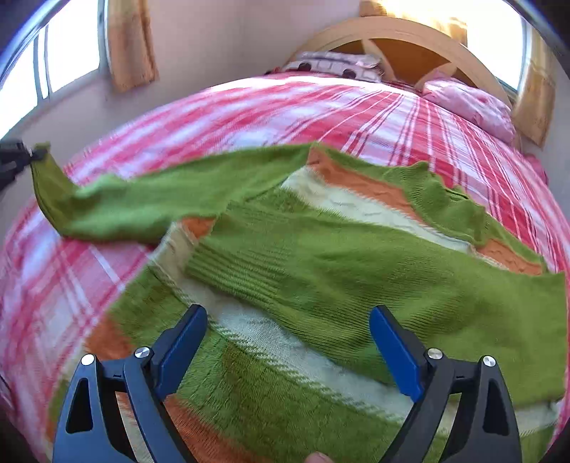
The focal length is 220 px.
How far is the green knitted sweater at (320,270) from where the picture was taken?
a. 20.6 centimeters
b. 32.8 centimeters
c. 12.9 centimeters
c
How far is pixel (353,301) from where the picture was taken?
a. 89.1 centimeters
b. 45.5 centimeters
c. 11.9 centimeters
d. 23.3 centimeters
c
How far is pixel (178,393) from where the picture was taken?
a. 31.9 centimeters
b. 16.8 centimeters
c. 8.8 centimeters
c
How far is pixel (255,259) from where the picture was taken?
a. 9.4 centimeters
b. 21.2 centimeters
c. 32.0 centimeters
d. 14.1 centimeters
d
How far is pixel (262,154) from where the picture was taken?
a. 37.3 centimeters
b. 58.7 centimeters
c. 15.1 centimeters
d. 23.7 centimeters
d
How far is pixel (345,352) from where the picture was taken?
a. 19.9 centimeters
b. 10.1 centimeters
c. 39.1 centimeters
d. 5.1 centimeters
b
